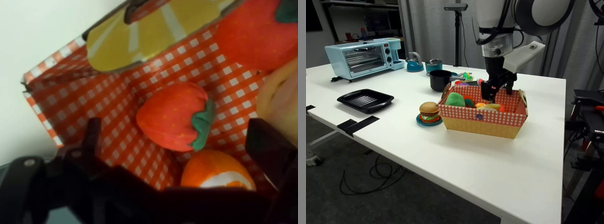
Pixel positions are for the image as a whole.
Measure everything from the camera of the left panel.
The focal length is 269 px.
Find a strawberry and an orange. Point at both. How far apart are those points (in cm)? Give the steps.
Strawberry: pixel (169, 117), depth ~ 17.9 cm
Orange: pixel (215, 169), depth ~ 19.1 cm
Gap across the image ~ 5.2 cm
Depth gap = 19.1 - 17.9 = 1.2 cm
Distance = sqrt(gap across the image**2 + depth gap**2) = sqrt(5.2**2 + 1.2**2) = 5.3 cm
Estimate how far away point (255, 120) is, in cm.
15.0
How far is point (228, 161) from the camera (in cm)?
19.8
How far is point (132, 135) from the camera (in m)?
0.20
